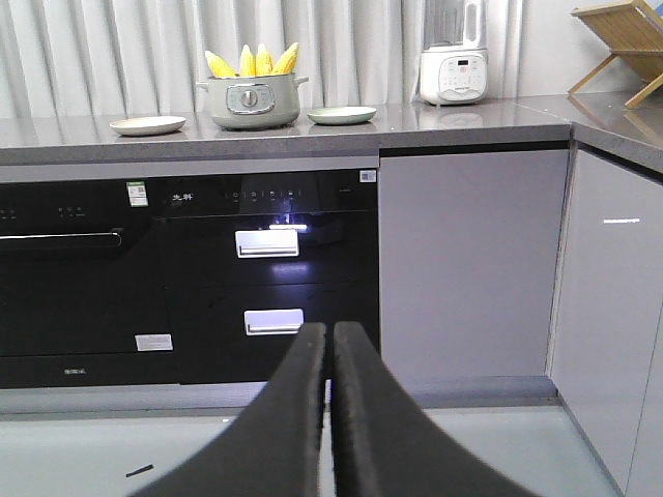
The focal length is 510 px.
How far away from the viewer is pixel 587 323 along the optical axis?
1207 mm

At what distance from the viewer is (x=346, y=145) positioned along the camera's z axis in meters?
1.250

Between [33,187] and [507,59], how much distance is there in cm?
150.2

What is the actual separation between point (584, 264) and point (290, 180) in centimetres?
72.8

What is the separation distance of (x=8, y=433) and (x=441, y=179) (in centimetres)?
142.8

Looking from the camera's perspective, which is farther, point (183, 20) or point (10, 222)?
point (183, 20)

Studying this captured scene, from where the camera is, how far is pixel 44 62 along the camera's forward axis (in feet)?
5.999

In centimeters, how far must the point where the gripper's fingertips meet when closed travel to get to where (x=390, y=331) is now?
135.4

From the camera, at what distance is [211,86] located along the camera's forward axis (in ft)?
4.411

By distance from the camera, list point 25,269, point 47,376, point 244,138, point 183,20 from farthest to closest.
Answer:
point 183,20 → point 47,376 → point 25,269 → point 244,138

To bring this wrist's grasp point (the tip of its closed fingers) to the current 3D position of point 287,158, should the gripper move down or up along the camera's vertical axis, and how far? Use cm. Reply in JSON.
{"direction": "up", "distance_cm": 21.2}

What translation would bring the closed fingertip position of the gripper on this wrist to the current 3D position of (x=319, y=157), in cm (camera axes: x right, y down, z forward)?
(-3.5, -21.5, 115.1)

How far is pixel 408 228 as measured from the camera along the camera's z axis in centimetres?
132.9

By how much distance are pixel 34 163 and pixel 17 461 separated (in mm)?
807

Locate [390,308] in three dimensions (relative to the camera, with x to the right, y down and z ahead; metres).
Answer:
(0.155, 0.209, 1.414)

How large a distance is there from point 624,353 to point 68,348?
1.400m

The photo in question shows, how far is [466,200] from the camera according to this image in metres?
1.298

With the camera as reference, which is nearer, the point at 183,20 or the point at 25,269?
the point at 25,269

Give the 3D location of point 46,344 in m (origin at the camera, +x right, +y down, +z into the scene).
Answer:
(-0.811, 0.317, 1.458)

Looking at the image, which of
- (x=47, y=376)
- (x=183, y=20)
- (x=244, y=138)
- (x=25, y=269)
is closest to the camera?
(x=244, y=138)

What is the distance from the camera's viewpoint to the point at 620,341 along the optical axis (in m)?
1.058

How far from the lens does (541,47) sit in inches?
69.29

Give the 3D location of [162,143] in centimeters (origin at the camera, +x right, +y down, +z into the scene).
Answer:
(-41.7, -21.7, 125.5)

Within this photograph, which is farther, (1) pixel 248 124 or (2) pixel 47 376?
(2) pixel 47 376

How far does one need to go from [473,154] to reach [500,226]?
204 millimetres

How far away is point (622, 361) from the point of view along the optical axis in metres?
1.050

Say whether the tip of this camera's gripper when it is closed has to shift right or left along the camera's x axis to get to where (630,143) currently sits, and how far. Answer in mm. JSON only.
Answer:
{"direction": "right", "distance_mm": 567}
